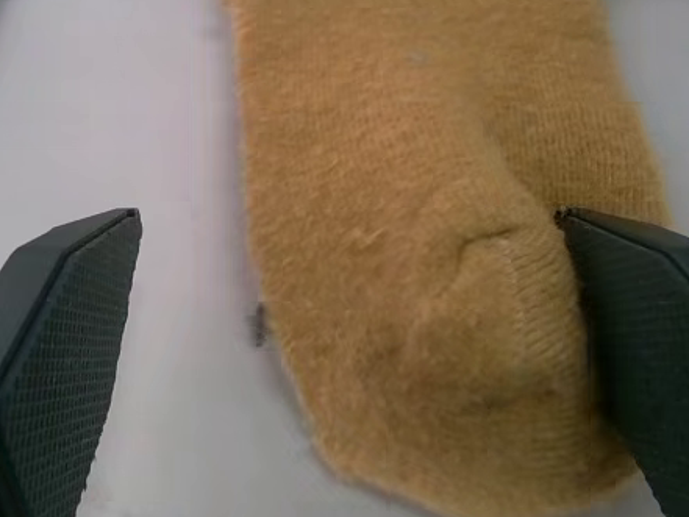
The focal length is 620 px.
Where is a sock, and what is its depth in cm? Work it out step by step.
Location: (447, 116)
Endpoints: (247, 211), (641, 125)
Span in the image = sqrt((641 - 247)**2 + (211 - 125)**2) = 403 px
Actual span ~ 7.2 cm
Depth = focal length * actual span / span in the image = 620 * 7.2 / 403 = 11.1 cm
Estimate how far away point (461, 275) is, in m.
0.084
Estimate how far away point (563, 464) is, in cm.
8.2
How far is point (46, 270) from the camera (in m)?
0.072
